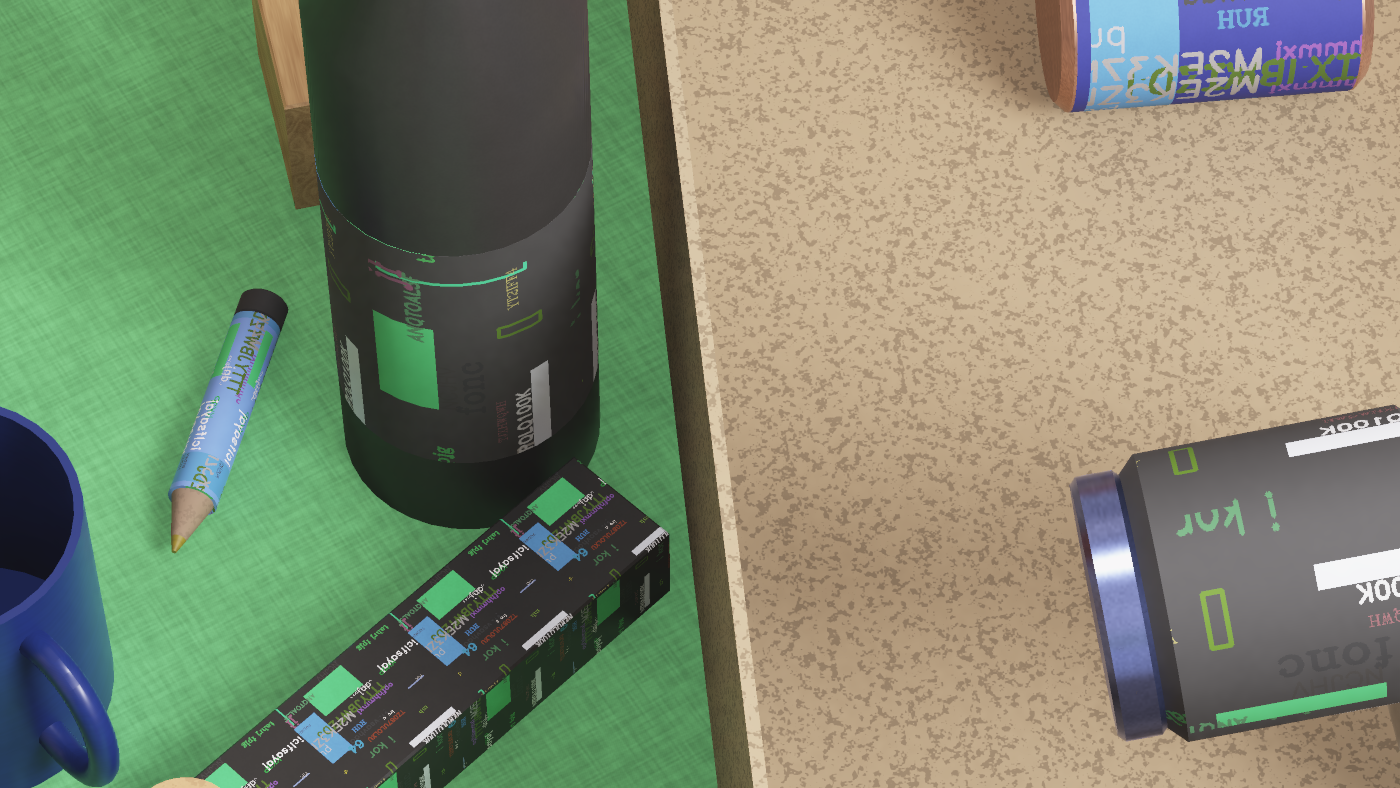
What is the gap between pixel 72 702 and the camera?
154.3 cm

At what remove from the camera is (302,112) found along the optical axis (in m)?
1.71

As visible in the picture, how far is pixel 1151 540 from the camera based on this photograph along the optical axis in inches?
56.33

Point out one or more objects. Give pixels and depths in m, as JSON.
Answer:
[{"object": "marker", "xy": [225, 411], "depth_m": 1.682}]

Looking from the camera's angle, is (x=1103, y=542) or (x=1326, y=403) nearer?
(x=1103, y=542)

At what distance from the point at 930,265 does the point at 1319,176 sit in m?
0.14

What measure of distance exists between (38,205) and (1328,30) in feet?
1.50

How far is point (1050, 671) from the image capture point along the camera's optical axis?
1638 millimetres

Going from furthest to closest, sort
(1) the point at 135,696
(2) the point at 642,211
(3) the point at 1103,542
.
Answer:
(2) the point at 642,211, (1) the point at 135,696, (3) the point at 1103,542

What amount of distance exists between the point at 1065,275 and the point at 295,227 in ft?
0.89

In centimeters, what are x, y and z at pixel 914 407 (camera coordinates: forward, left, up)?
(169.9, -7.4, -0.5)

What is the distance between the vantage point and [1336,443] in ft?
4.73

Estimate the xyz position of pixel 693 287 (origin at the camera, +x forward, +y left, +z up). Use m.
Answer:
(1.522, 0.002, 0.033)

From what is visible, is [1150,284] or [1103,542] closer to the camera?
[1103,542]

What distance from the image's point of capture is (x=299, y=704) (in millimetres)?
1593

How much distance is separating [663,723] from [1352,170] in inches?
13.08

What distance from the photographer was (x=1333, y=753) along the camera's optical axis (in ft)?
5.32

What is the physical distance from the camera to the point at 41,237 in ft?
5.72
